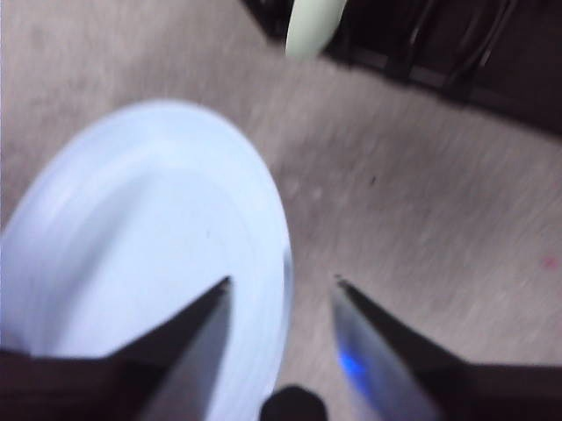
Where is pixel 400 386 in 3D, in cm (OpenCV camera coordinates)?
(2.2, 3.5, 7.9)

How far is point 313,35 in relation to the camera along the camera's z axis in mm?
298

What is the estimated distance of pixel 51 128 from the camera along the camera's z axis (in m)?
0.513

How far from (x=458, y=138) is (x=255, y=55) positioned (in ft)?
0.750

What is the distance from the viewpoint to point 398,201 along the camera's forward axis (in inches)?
14.50

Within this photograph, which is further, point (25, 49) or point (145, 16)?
point (25, 49)

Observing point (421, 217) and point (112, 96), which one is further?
point (112, 96)

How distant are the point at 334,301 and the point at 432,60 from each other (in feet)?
1.007

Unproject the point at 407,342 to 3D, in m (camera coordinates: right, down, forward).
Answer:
(0.027, 0.030, 0.090)

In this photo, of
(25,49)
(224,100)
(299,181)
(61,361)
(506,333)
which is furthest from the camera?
(25,49)

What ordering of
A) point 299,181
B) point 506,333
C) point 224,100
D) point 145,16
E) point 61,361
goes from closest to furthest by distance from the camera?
1. point 61,361
2. point 506,333
3. point 299,181
4. point 224,100
5. point 145,16

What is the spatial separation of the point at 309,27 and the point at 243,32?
0.185m

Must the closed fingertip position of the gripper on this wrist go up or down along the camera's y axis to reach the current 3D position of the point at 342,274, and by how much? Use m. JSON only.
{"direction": "down", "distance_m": 0.036}

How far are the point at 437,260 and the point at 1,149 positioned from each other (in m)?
0.567

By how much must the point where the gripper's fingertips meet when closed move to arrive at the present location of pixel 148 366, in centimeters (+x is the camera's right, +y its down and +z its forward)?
(-2.4, 0.2, -6.3)

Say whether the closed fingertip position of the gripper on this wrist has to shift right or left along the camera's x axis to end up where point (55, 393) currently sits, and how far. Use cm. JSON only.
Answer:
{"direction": "left", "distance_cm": 3.1}

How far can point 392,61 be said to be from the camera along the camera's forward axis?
36.2 cm

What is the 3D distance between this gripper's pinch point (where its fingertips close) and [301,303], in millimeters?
259

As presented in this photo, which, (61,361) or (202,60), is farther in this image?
(202,60)

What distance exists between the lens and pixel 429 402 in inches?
2.69

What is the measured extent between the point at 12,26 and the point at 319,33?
0.512 meters

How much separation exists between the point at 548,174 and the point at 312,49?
223mm

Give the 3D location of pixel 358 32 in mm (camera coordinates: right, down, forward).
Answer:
(68, -170, 381)

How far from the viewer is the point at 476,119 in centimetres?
35.6

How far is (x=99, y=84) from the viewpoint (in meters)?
0.498

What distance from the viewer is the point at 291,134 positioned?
409 millimetres

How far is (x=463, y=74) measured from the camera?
13.47 inches
